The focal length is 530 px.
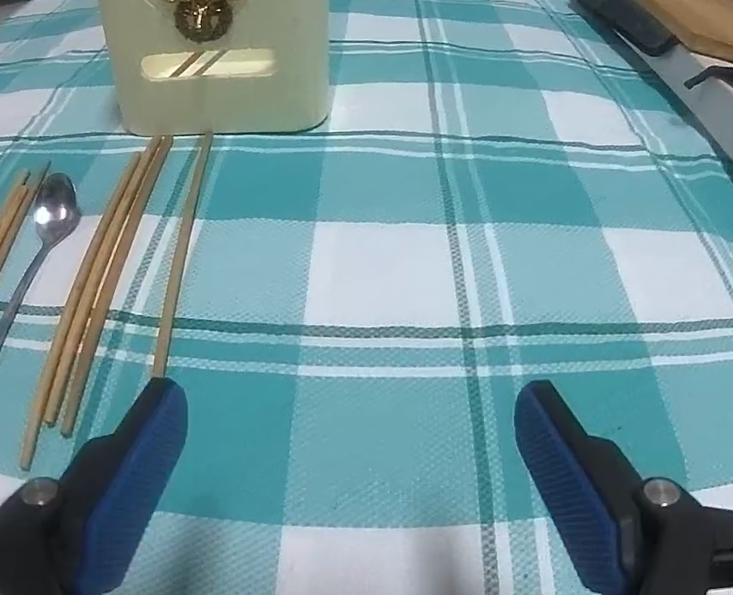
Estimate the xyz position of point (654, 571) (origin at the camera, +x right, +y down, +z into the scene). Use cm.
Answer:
(4.4, 4.3, 6.4)

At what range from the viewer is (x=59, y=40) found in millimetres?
491

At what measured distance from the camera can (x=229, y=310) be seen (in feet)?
0.834

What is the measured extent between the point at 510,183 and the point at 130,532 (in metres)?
0.306

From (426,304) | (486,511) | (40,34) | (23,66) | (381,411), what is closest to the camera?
(486,511)

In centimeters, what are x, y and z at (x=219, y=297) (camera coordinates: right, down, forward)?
(-7.4, 0.1, 26.0)

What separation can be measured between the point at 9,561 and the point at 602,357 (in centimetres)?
25.0

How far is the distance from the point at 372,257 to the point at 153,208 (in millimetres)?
138

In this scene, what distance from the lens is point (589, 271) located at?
281 mm

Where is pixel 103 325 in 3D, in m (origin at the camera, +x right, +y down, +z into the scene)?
(-0.131, 0.016, 0.241)

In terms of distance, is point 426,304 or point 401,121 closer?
point 426,304

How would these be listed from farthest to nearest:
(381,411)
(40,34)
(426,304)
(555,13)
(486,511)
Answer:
(555,13) → (40,34) → (426,304) → (381,411) → (486,511)

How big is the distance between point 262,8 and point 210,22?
3.5 cm

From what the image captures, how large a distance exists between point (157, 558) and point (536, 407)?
150 mm

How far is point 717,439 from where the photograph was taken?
208mm

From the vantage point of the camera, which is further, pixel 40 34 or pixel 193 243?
pixel 40 34

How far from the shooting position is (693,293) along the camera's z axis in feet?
0.884

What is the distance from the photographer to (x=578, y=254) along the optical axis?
11.39 inches

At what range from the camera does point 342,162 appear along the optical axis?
338 mm

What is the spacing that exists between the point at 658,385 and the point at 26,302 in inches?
13.15

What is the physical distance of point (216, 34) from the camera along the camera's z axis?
0.296 meters

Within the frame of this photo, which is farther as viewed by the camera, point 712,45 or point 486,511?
point 712,45

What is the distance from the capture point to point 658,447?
0.209 meters
